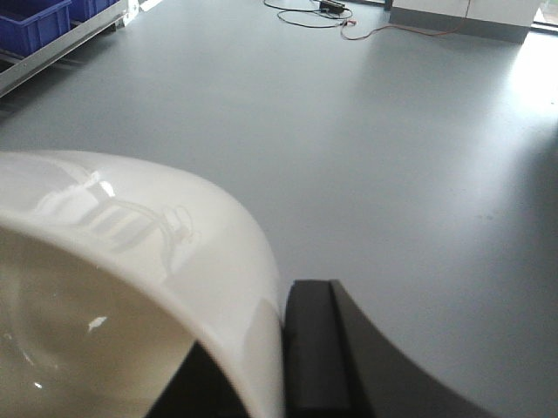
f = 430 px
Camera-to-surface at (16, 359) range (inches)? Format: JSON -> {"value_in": 6.6}
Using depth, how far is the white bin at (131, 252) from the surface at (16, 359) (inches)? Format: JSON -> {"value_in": 4.3}
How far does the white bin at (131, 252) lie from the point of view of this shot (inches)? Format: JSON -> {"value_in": 3.8}
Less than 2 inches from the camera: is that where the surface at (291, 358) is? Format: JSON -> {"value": false}
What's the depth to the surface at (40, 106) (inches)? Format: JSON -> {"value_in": 79.0}
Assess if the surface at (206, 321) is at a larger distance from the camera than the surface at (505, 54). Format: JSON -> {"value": false}
